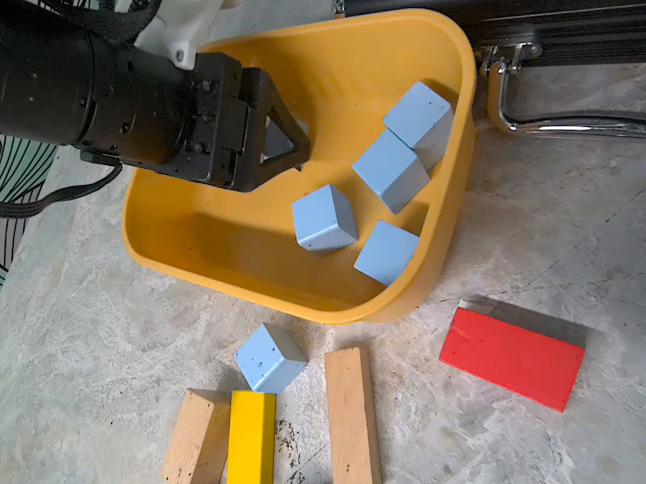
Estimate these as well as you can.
**Question:** What's the depth of the yellow tray at x=198, y=237 in this frame in inches? Tell me briefly.
**Answer:** About 14 inches from the camera.

**Question:** What's the depth of pixel x=385, y=103 in this frame in inches? Tell me briefly.
**Answer:** About 12 inches from the camera.

**Question:** What's the depth of pixel x=286, y=401 in this frame in inches? Tell me briefly.
**Answer:** About 11 inches from the camera.

**Question:** What's the depth of pixel x=333, y=468 in this frame in inches? Tell me briefly.
**Answer:** About 9 inches from the camera.

**Question:** What's the depth of pixel x=466, y=330 in this frame in inches? Tell me briefly.
**Answer:** About 9 inches from the camera.

**Question:** What's the depth of pixel x=143, y=275 in this frame in inches? Tell me briefly.
**Answer:** About 15 inches from the camera.

**Question:** From this vantage point, how far off is pixel x=595, y=280 in inches? Tell me briefly.
**Answer:** Roughly 9 inches from the viewpoint.

**Question:** Guess how far pixel x=603, y=218 is from the lens. [inches] Tell me briefly.
**Answer:** It's about 9 inches away.

